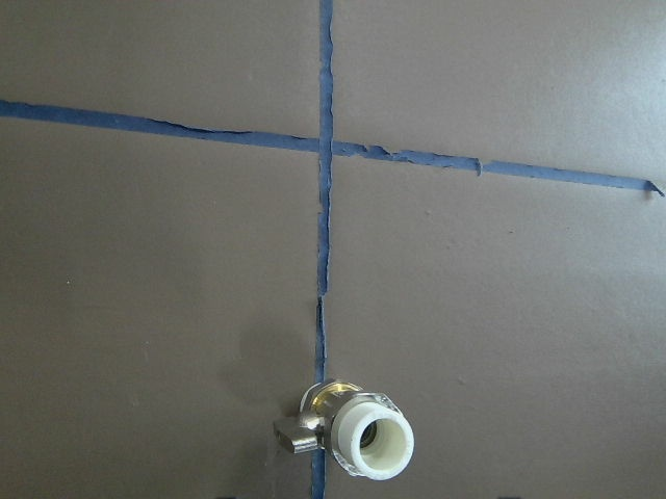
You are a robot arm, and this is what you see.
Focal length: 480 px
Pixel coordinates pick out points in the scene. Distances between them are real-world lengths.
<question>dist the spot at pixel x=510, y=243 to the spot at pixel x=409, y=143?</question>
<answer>~4.4 inches</answer>
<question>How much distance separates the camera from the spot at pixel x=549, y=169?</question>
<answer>15.8 inches.</answer>
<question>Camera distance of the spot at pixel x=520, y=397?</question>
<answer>Somewhere near 14.5 inches.</answer>
